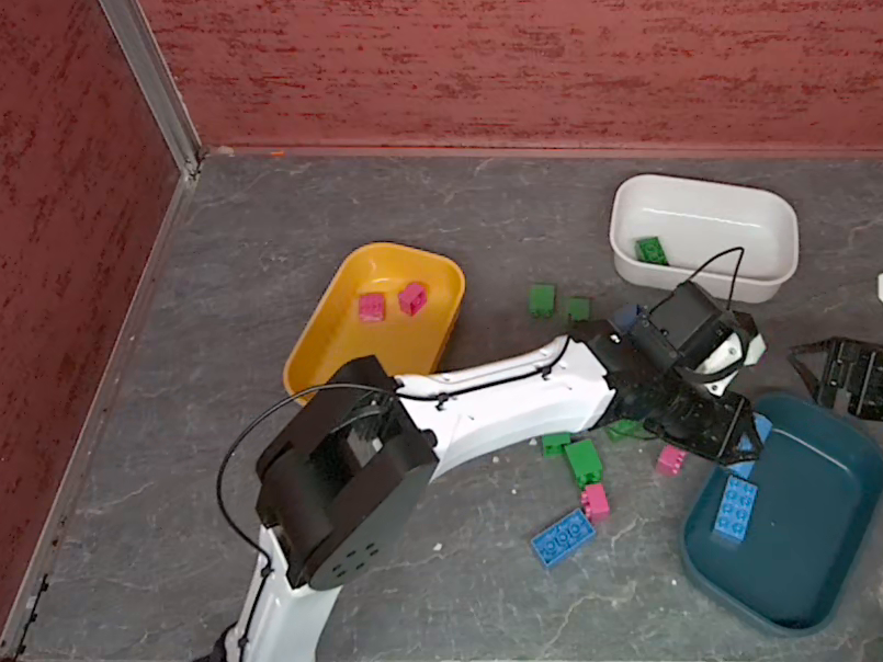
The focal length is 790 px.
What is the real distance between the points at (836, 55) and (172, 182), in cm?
103.2
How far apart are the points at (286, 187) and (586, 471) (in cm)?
63.3
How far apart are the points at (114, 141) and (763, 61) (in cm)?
91.7
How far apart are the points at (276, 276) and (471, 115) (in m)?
0.380
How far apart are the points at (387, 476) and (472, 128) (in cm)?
83.3
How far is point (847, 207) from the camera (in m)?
1.190
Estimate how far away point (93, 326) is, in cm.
102.0
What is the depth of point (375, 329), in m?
1.019
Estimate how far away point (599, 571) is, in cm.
84.6
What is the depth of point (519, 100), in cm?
120.4
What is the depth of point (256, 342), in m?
1.031
